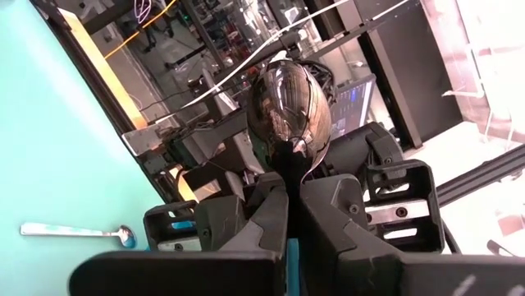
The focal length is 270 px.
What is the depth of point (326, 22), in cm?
316.6
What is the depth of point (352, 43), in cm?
344.8
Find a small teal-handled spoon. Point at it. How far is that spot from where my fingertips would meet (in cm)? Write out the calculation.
Where the fingertips would meet: pixel (289, 197), depth ≈ 11.0 cm
Small teal-handled spoon: pixel (29, 228), depth ≈ 29.7 cm
Forward = object depth − fingertip depth = 29.7 − 11.0 = 18.7 cm
Right of the fingertips ≈ -27.6 cm
Down from the fingertips ≈ 6.9 cm
Total distance = √(forward² + right² + down²) = √(18.7² + (-27.6)² + 6.9²) = 34.0 cm
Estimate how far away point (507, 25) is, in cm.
264.3
